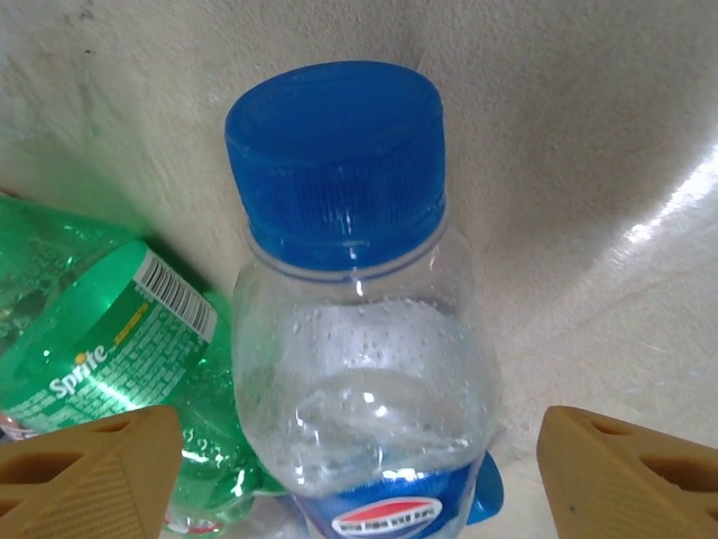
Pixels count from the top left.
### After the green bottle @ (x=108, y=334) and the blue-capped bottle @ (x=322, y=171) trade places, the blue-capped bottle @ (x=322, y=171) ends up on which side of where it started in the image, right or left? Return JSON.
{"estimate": "left"}

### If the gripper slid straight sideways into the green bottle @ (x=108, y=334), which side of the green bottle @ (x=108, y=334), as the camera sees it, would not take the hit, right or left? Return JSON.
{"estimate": "left"}

